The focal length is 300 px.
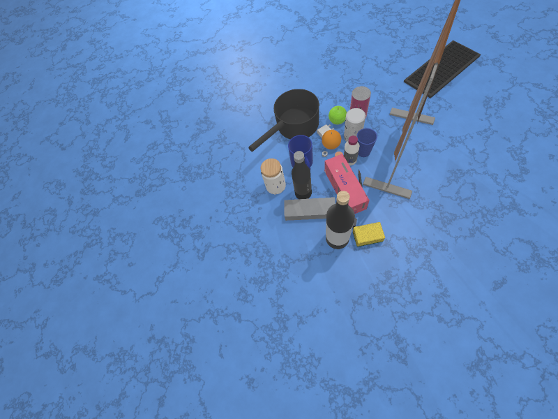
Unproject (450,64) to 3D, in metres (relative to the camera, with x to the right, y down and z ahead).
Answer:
(0.687, -0.578, 1.207)

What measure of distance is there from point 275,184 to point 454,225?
58.5 centimetres

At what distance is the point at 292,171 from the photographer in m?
0.938

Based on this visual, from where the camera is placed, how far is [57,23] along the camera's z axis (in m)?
1.723

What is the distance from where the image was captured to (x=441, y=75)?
1.191m

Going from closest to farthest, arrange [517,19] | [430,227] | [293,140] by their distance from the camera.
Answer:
[430,227] < [293,140] < [517,19]

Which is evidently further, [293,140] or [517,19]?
[517,19]

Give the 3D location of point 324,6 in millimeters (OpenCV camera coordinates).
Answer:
(224, -994, 1482)

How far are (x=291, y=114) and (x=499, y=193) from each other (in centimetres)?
78.1

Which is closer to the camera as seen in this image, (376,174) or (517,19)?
(376,174)

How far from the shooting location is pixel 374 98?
120.7 centimetres

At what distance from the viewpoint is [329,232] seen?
2.872 ft

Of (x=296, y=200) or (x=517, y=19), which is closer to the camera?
(x=296, y=200)

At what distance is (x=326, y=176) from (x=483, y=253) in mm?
543

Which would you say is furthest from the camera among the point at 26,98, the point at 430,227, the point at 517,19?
the point at 26,98

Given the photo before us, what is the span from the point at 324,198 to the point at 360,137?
26.5cm

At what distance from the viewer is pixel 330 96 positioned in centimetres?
124.0

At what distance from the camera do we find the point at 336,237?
87.0cm

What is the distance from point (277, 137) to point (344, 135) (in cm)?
25.8

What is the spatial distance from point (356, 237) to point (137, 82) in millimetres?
1240

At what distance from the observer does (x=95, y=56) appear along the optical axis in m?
1.552

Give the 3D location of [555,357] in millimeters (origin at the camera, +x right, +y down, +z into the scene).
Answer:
(716, 382, 782)

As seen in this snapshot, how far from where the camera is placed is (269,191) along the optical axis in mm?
1074
